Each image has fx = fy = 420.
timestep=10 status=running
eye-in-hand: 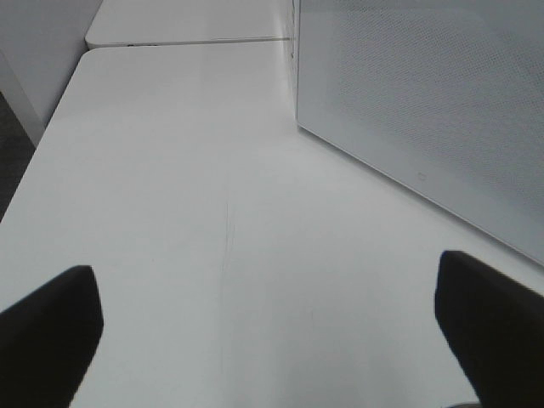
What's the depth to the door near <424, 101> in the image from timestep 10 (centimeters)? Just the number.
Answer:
37.2
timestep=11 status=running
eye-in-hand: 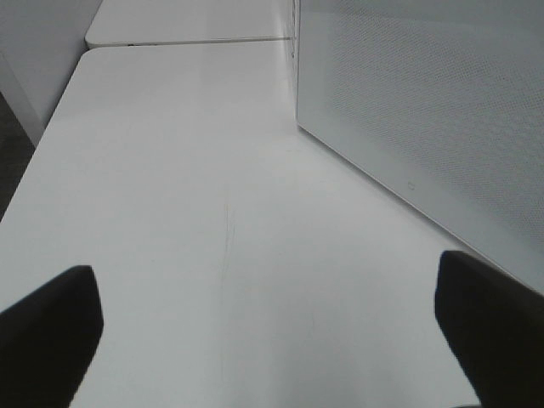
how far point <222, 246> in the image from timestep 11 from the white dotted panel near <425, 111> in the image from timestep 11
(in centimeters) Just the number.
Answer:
23.7
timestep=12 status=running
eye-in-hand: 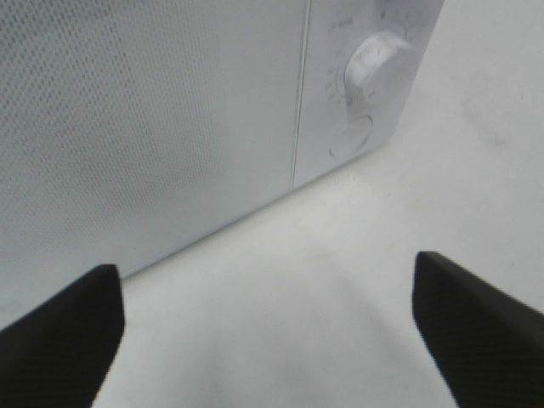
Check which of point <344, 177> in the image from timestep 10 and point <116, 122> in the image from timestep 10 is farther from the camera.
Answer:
point <116, 122> in the image from timestep 10
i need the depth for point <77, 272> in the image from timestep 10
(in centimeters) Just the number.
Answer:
11.0
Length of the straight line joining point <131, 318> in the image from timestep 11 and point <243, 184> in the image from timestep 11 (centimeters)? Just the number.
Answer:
18.8
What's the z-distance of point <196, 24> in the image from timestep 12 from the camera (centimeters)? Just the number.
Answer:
16.0
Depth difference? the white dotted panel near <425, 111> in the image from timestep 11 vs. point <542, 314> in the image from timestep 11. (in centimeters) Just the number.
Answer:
29.1
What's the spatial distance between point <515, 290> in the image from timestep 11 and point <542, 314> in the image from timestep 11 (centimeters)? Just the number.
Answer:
0.9
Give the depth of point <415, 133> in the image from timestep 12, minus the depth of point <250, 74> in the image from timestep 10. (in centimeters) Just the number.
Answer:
-28.2
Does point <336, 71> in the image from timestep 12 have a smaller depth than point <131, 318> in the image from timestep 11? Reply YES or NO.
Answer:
YES
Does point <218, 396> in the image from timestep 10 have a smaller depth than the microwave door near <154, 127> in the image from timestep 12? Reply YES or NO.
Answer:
NO
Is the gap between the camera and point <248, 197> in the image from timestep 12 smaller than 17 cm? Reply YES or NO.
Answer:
NO
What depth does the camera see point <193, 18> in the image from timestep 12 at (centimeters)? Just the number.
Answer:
15.7
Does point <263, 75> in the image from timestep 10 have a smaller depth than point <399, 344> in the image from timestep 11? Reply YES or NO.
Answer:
NO
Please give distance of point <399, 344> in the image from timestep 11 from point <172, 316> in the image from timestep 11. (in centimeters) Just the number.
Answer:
20.3
